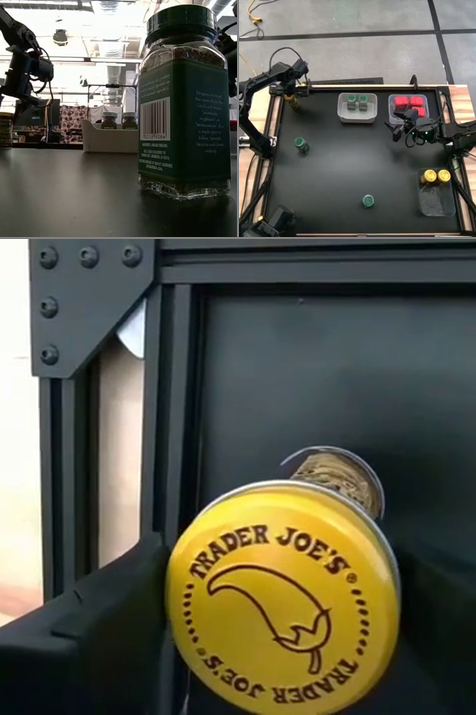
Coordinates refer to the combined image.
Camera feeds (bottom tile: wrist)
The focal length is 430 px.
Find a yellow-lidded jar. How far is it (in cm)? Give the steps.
Location: (283, 599)
Edge pixels: (168, 618), (397, 563)
Size in the image = √((397 − 168)² + (618 − 563)²) = 236 px
Actual size ≈ 4.8 cm
Depth = focal length × actual size / size in the image = 430 × 4.8 / 236 = 8.7 cm
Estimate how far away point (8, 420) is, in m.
0.228
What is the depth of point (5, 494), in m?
0.237
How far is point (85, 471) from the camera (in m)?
0.211
